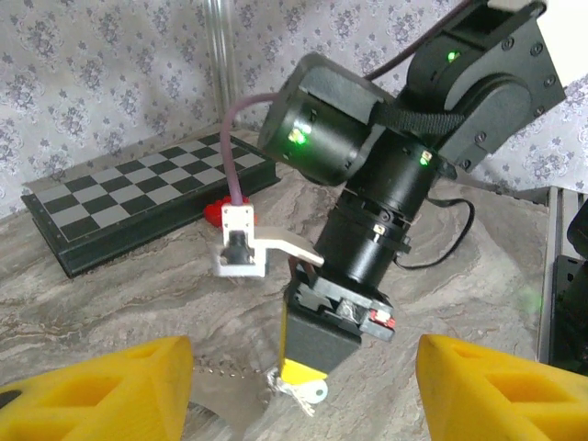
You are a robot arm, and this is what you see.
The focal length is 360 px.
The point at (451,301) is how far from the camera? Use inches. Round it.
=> Approximately 16 inches
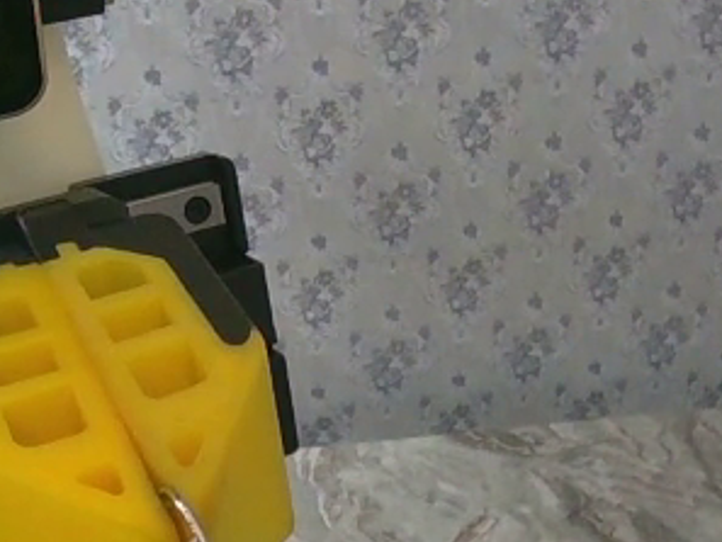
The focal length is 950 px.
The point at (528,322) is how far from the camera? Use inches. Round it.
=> Approximately 31 inches
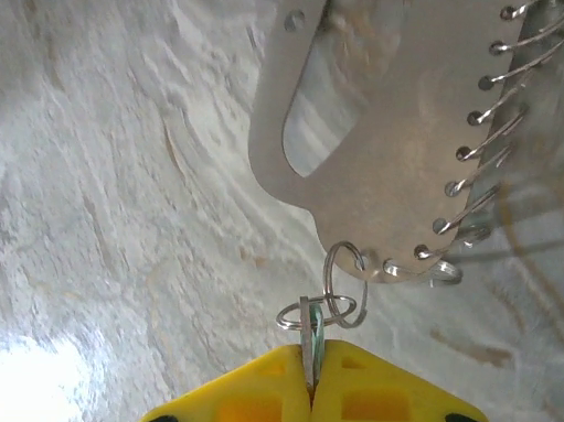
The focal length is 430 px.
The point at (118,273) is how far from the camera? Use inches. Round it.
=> Approximately 8 inches
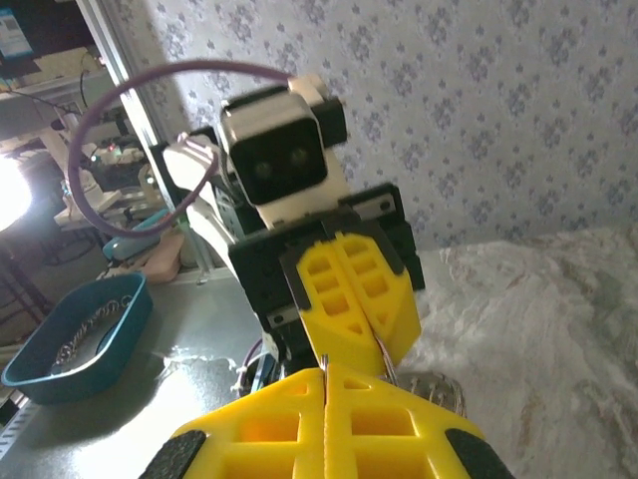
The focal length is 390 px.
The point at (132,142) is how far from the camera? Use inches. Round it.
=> Approximately 44 inches
